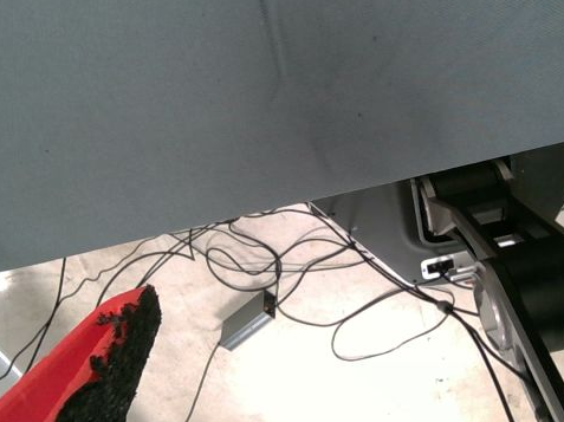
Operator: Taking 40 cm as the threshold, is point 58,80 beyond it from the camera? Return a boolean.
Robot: False
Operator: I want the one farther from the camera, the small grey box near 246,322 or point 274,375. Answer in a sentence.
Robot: From the camera's viewpoint, the farther of the small grey box near 246,322 and point 274,375 is point 274,375.
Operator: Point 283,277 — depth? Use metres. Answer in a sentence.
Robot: Relative to the camera, point 283,277 sits at a depth of 1.348 m.
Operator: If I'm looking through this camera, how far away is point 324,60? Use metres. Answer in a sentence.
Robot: Looking through the camera, point 324,60 is about 0.212 m away.
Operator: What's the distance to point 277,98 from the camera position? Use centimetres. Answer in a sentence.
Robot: Relative to the camera, point 277,98 sits at a depth of 22.2 cm.
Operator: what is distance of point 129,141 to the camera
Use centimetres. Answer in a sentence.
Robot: Point 129,141 is at a depth of 23.4 cm.
